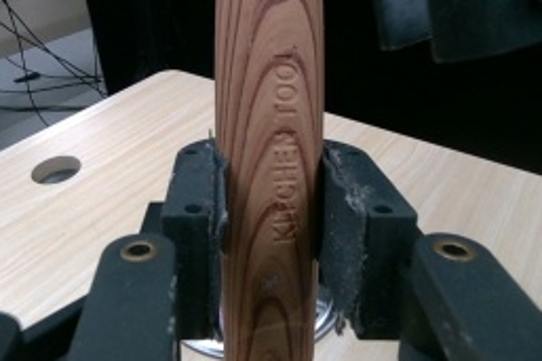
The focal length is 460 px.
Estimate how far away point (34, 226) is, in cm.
38.5
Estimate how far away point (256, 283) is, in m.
0.090
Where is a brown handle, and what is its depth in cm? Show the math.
Position in the image: (271, 45)
Endpoints: (218, 139), (321, 139)
Size in the image = 321 − 218 = 103 px
Real size ≈ 1.9 cm
Depth = focal length × real size / size in the image = 460 × 1.9 / 103 = 8.5 cm
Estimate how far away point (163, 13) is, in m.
1.332
